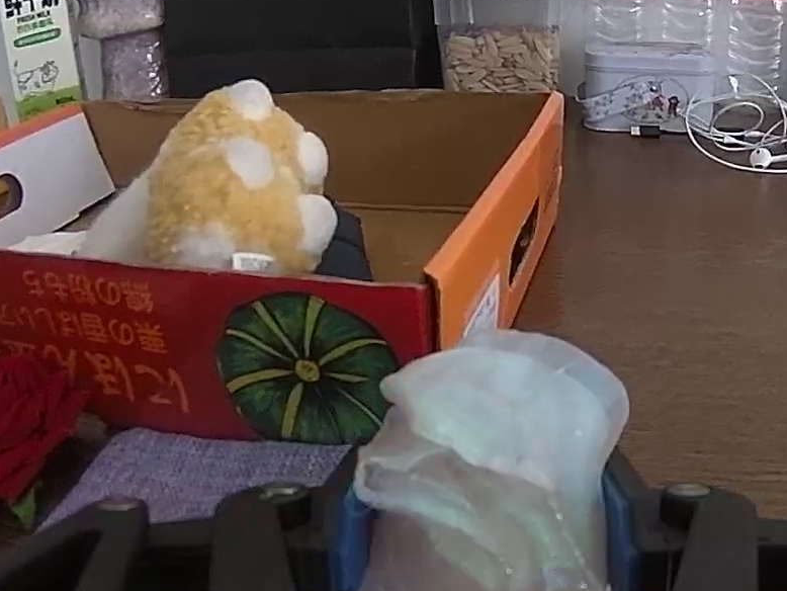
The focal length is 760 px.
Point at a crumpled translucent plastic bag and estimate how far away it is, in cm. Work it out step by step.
Position in the image: (492, 485)
Edges: (356, 475), (601, 503)
Size in pixels = √((601 - 356)² + (503 - 475)²) = 247 px
True size ≈ 3.8 cm
Distance = focal length · true size / size in pixels = 760 · 3.8 / 247 = 11.7 cm
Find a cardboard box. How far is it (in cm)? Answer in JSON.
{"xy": [323, 338], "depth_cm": 20.0}
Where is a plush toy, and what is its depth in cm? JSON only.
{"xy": [237, 191], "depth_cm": 21.7}
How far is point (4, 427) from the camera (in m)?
0.20
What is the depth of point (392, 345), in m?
0.20
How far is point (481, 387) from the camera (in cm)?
12.2
